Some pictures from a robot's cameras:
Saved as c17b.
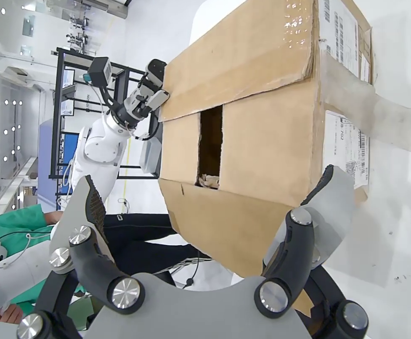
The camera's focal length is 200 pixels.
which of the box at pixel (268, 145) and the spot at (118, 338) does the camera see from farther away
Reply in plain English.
I'd go with the box at pixel (268, 145).

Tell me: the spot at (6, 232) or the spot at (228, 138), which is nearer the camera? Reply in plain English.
The spot at (228, 138) is closer.

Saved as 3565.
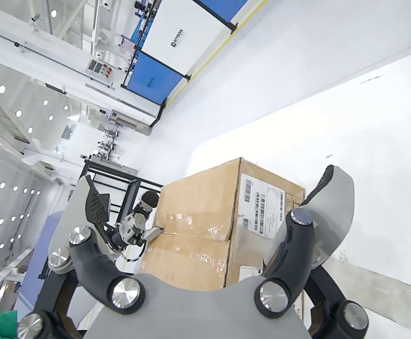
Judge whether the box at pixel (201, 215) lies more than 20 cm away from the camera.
yes

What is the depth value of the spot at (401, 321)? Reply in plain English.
That's 21.0 cm.

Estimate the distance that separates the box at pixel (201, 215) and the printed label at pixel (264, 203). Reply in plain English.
My estimate is 11.0 cm.

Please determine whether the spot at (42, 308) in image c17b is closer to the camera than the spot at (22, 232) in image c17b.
yes

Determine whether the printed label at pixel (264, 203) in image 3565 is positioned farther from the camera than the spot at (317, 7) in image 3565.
no

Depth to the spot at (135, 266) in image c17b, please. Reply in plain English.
Approximately 104.4 cm.

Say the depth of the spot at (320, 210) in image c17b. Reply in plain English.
Roughly 8.6 cm.

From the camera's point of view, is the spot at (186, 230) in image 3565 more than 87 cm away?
no

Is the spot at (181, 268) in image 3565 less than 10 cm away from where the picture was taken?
no

